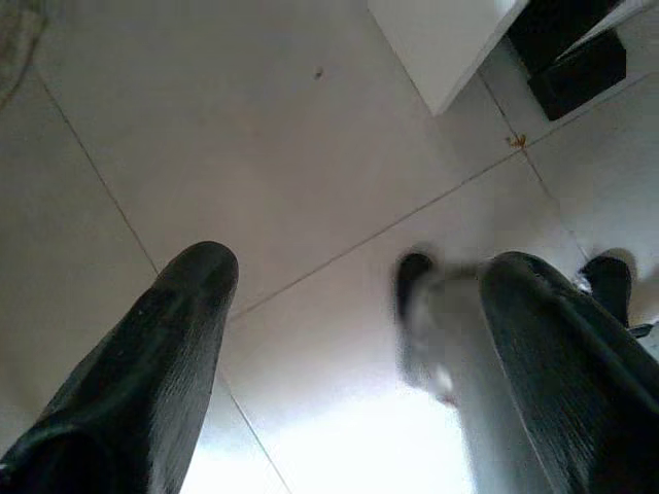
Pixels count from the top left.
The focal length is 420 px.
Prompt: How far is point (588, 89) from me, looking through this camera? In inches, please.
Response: 22.9 inches

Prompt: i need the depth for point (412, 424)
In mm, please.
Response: 650 millimetres

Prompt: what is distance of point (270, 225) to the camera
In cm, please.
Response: 63.4 centimetres

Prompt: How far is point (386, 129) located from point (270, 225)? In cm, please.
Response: 22.4 centimetres

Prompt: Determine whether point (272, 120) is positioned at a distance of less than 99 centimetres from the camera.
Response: yes

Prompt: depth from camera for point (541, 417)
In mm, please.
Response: 76 millimetres

